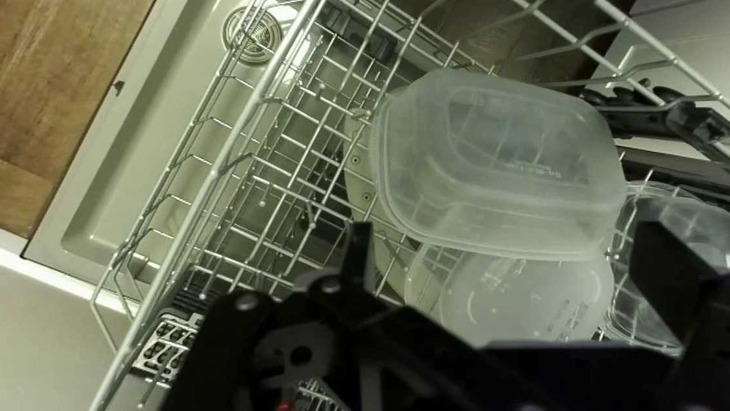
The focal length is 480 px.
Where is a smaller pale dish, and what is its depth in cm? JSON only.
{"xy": [525, 300], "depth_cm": 38.6}
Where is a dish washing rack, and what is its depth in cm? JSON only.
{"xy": [217, 169], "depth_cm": 27.0}
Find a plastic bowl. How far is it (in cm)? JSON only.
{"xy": [498, 157], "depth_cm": 34.7}
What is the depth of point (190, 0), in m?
0.69
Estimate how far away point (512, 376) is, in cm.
7.6
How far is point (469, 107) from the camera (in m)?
0.36
